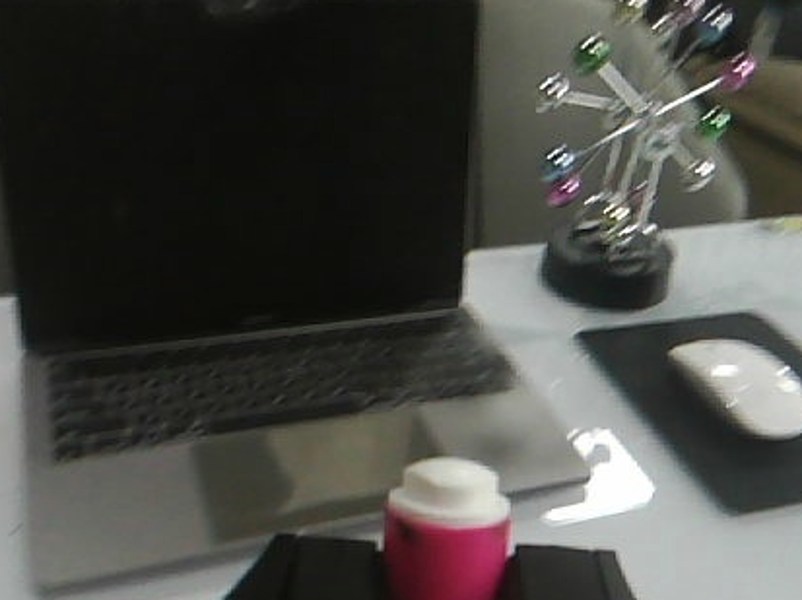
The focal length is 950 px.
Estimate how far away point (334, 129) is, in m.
0.617
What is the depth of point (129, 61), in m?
0.553
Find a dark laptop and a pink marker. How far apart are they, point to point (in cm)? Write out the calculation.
Dark laptop: at (233, 169), depth ≈ 60.3 cm
Pink marker: at (449, 515), depth ≈ 10.6 cm
Offset in the image plane ≈ 20.7 cm
Depth offset = 60.3 − 10.6 = 49.7 cm
Distance = √(offset in the image plane² + depth offset²) = √(20.7² + 49.7²) = 53.8 cm
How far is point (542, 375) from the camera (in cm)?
65.4
